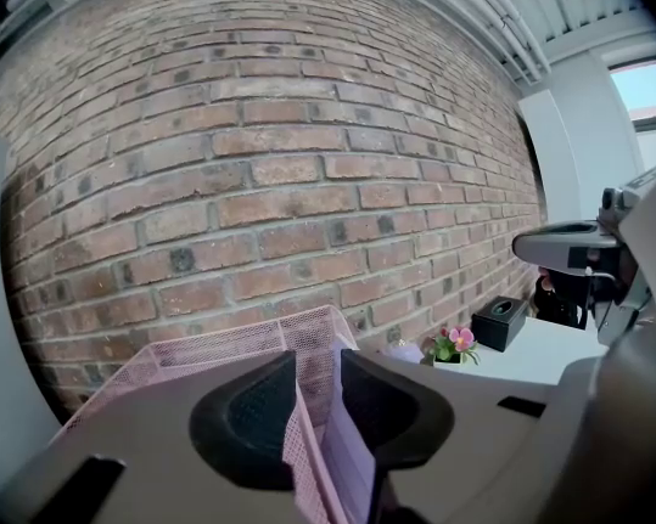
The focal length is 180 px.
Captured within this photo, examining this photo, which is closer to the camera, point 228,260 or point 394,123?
point 228,260

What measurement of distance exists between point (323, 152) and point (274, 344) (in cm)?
34.6

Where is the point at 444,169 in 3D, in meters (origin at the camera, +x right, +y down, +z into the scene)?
(0.309, -0.241, 0.412)

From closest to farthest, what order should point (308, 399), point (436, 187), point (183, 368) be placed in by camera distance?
point (183, 368)
point (308, 399)
point (436, 187)

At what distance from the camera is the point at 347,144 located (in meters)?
0.311

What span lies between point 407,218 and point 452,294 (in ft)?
0.852

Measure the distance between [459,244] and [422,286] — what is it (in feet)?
0.583

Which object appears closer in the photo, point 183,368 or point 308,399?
point 183,368

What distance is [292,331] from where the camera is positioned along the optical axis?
300 millimetres

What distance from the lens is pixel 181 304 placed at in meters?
0.236

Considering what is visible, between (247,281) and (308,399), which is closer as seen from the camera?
(247,281)

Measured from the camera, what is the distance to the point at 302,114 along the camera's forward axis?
278 millimetres

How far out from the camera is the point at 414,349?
0.297 meters

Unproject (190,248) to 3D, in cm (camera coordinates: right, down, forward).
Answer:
(-20.7, -2.0, 23.6)

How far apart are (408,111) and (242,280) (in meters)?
0.534

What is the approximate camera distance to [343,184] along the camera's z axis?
0.316 m

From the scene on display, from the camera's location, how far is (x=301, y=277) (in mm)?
300

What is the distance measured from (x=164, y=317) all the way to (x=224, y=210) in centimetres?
19.9

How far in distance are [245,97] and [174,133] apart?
5.36 inches

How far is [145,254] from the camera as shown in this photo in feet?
0.687

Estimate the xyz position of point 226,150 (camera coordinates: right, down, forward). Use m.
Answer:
(-0.159, -0.180, 0.241)

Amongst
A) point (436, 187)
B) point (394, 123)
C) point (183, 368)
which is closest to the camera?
point (183, 368)

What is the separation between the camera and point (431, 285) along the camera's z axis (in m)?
0.412
